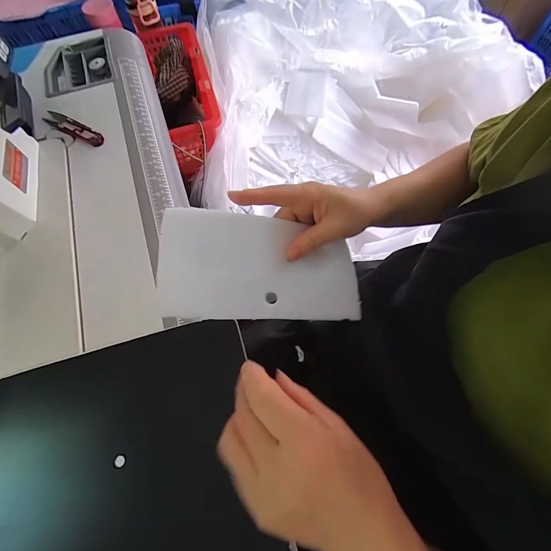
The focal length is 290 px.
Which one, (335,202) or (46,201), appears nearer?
(335,202)

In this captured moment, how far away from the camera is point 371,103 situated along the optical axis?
0.800 metres

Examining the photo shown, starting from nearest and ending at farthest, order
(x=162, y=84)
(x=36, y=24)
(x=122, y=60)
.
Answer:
(x=122, y=60)
(x=162, y=84)
(x=36, y=24)

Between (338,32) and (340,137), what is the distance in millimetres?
250

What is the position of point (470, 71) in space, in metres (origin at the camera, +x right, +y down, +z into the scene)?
(0.516, -0.540, 0.771)

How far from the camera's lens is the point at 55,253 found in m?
0.323

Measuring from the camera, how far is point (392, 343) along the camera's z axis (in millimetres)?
294

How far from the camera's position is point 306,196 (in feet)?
0.888

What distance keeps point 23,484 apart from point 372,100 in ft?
3.211

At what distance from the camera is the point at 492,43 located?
0.749m

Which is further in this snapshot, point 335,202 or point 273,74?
point 273,74

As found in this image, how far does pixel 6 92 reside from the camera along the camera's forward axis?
1.045ft

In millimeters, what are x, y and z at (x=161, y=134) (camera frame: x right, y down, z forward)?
(-153, -189, 391)

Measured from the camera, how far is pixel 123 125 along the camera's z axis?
1.225 ft

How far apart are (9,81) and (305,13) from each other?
0.605 meters

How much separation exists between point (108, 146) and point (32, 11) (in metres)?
1.810

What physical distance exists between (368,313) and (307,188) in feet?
0.510

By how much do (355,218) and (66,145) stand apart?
1.220 feet

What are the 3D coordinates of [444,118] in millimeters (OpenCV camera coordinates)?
(508, -472, 875)

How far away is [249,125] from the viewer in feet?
2.166

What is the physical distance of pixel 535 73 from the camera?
684mm

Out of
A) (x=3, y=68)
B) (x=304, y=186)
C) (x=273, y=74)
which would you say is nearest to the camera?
(x=304, y=186)

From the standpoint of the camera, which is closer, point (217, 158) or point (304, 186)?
point (304, 186)
